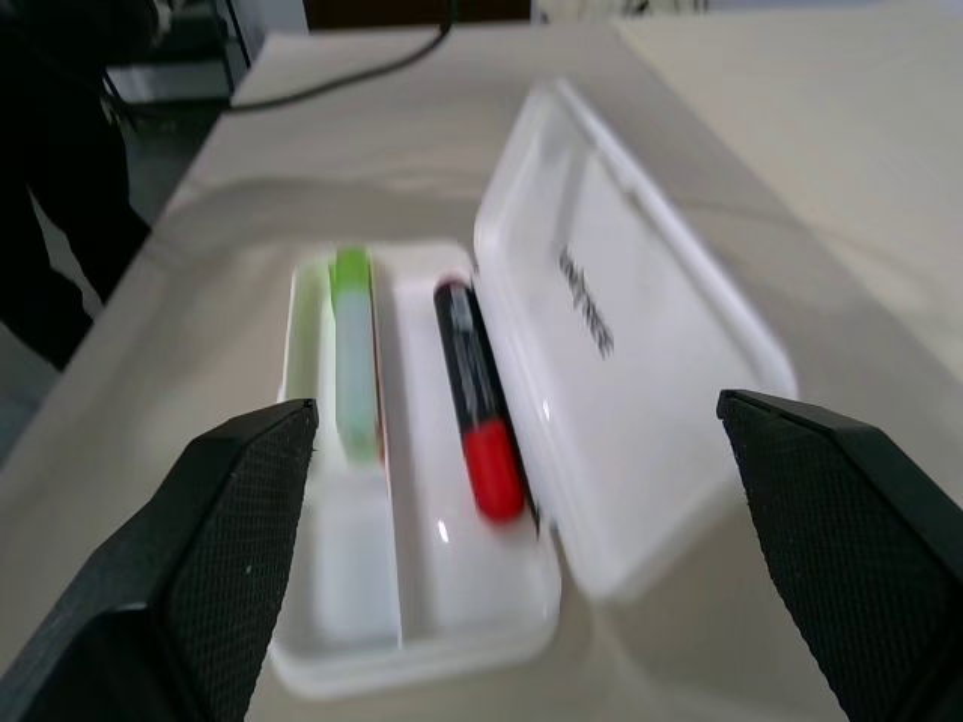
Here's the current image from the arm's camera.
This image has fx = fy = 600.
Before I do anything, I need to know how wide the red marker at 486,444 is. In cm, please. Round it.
2 centimeters
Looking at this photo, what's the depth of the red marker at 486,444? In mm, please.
213 millimeters
